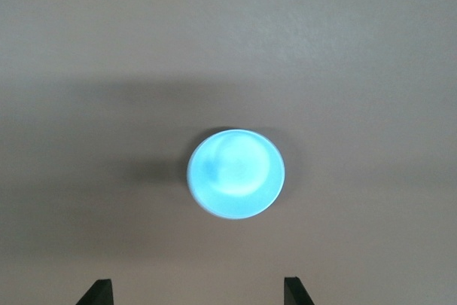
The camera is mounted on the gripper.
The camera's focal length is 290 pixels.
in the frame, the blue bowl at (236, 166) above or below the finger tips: Above
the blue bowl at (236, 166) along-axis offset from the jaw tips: 25.0 centimetres
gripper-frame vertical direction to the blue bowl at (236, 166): Up
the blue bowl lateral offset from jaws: Right: 3.9 centimetres
